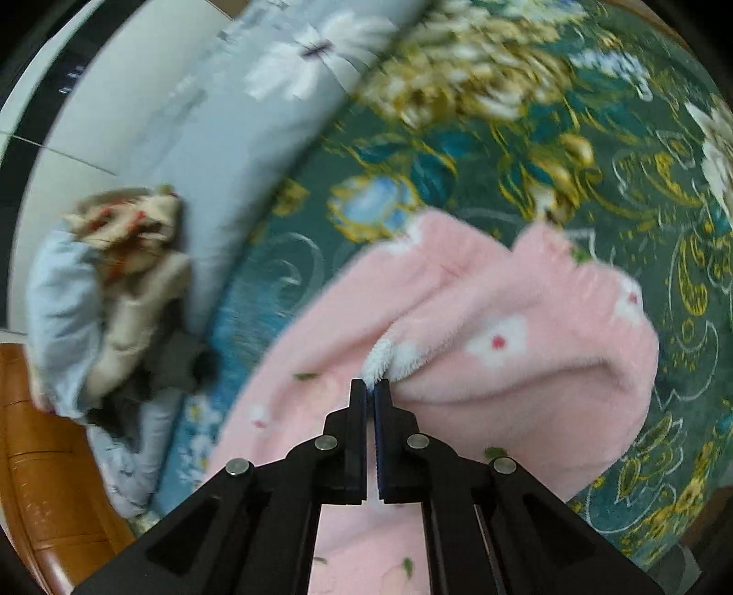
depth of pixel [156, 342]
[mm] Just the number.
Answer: 240
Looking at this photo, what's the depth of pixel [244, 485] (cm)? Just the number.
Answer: 6.0
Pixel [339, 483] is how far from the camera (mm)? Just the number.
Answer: 69
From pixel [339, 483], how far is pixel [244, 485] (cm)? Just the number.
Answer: 2.6
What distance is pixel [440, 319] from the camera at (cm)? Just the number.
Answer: 13.2
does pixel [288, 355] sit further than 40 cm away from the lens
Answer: No
